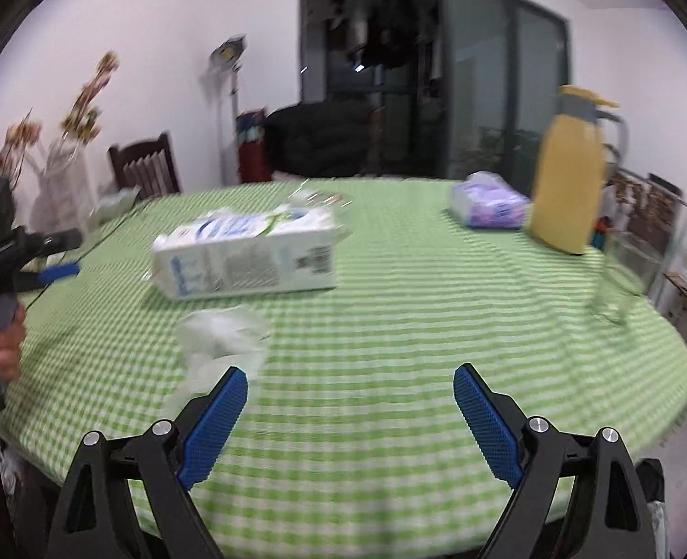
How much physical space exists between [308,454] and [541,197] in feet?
1.761

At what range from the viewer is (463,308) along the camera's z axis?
28.3cm

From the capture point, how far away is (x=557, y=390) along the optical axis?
0.182m

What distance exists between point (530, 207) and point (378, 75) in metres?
3.391

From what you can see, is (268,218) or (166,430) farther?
(268,218)

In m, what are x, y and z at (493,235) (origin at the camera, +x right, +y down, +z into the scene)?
(0.264, -0.080, 0.450)

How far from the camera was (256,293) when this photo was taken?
0.298m

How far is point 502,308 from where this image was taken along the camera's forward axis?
0.281 meters

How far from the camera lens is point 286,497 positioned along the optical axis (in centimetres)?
13.2

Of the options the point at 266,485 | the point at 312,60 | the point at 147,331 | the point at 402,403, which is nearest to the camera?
the point at 266,485

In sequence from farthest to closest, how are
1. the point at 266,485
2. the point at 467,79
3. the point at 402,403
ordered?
the point at 467,79 > the point at 402,403 > the point at 266,485

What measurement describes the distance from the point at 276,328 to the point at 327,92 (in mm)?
3643

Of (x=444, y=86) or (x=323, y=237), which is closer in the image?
(x=323, y=237)

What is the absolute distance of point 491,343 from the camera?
0.781 feet

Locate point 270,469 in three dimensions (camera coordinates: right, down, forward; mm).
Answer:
(-48, 121, 148)

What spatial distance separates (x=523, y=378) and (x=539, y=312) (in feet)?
0.368

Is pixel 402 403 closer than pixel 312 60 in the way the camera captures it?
Yes

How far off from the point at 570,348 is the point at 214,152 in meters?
2.064

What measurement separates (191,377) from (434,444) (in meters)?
0.198

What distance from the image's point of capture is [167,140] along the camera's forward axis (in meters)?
0.995

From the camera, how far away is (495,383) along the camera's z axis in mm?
199

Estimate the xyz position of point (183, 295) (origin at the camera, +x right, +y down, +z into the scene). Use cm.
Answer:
(-18.0, 1.6, 28.3)

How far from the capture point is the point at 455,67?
158.4 cm
